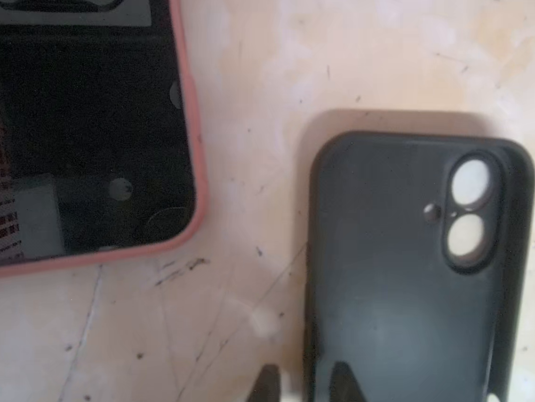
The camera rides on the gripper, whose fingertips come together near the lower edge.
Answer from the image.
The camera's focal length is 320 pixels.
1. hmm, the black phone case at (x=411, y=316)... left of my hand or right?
right
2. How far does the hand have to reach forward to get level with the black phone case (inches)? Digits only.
0.9
